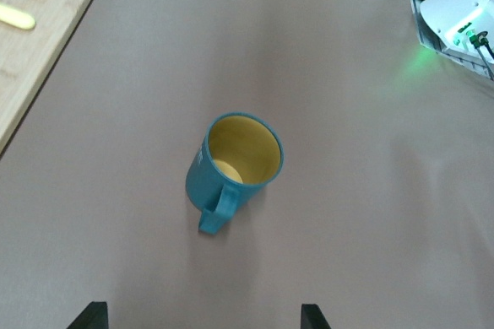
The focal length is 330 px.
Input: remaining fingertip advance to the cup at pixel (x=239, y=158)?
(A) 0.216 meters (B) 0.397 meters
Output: A
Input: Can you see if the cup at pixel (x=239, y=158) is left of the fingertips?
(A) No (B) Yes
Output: A
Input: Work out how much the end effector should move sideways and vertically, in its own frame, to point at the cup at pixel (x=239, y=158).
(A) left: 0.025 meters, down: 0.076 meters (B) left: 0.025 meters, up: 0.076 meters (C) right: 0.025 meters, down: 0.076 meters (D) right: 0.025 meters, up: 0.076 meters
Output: D
